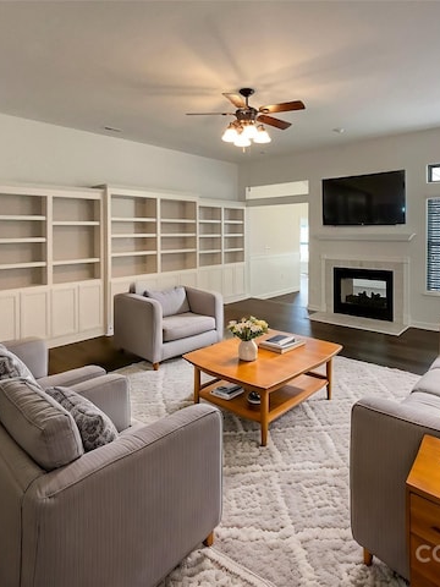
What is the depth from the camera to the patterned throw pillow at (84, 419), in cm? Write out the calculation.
Opposite edges: (55, 386), (97, 448)
Real span parallel to the image plane ≈ 30.7 cm
Apparent span = √((97 - 55)² + (448 - 386)²) = 75 px
Focal length ≈ 400 px
Depth = focal length · real span / apparent span = 400 · 30.7 / 75 = 163.7 cm
